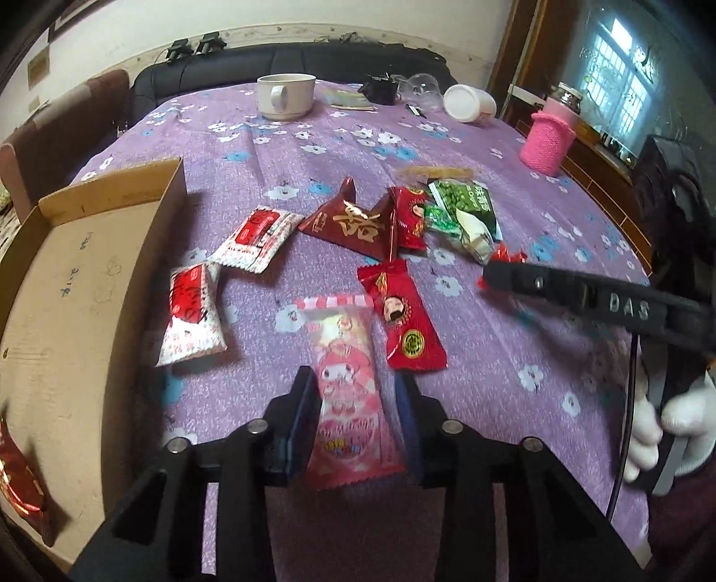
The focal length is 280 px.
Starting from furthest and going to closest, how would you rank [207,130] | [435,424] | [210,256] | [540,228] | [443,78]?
[443,78] → [207,130] → [540,228] → [210,256] → [435,424]

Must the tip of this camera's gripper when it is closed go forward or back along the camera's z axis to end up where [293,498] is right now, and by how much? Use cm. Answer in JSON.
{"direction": "back", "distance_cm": 3.8}

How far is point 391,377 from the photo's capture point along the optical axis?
133 millimetres

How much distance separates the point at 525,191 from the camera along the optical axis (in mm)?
296

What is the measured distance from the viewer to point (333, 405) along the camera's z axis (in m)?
0.119

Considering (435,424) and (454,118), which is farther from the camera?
(454,118)

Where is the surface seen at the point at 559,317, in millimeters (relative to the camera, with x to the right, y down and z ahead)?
(161, 11, 175)

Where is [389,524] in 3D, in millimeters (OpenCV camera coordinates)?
(14, 95, 90)

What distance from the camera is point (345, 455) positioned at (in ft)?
0.350

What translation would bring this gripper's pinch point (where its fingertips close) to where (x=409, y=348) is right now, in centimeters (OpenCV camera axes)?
(2.7, -1.2, 0.6)

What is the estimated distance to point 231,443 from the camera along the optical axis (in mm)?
67

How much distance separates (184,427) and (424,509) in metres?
0.116

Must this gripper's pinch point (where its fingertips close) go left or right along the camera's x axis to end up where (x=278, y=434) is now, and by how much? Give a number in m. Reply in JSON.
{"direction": "left", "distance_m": 0.023}

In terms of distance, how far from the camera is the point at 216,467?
62mm

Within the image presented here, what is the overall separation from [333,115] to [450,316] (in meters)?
0.324

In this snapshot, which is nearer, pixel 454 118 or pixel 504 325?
pixel 504 325

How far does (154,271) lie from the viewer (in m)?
0.136

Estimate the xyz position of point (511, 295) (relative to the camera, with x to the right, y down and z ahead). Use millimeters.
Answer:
(114, -6, 180)

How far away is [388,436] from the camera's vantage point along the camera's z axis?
0.373 feet

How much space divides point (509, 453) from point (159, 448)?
14.2 cm

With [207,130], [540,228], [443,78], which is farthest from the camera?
[443,78]

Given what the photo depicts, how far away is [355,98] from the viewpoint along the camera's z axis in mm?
412

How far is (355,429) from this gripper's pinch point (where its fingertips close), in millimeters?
27

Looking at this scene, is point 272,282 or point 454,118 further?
point 454,118

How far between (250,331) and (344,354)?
50 millimetres

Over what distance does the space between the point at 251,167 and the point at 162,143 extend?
0.181 metres

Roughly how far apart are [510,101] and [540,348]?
1534 mm
